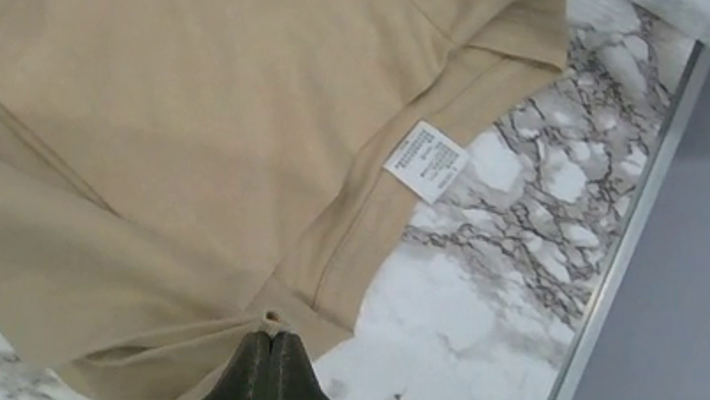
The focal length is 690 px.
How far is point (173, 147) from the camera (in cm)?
30.2
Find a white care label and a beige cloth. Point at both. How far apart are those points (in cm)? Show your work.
White care label: at (428, 159), depth ≈ 33.3 cm
Beige cloth: at (124, 66), depth ≈ 29.3 cm
Offset in the image plane ≈ 14.1 cm
Depth offset = 33.3 − 29.3 = 4.0 cm
Straight-line distance = √(offset in the image plane² + depth offset²) = √(14.1² + 4.0²) = 14.7 cm
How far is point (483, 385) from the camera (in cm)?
37.3
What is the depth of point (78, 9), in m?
0.285
